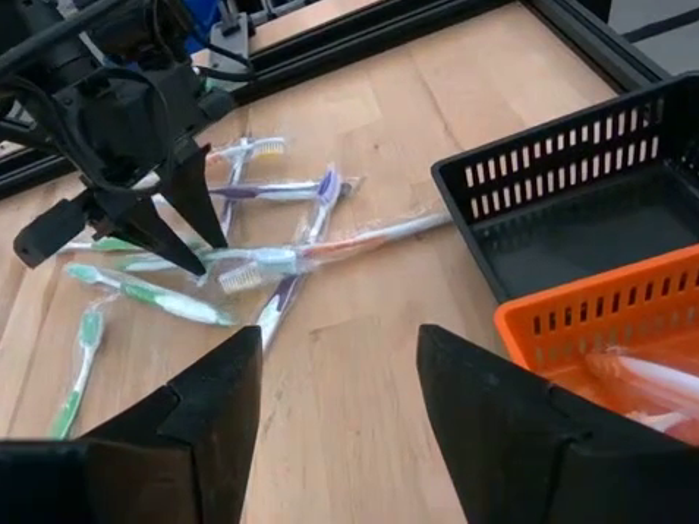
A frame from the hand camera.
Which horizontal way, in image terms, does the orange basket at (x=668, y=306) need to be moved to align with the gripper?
left
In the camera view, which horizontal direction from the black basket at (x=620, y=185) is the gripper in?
left
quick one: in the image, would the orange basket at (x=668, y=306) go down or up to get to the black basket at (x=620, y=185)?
up
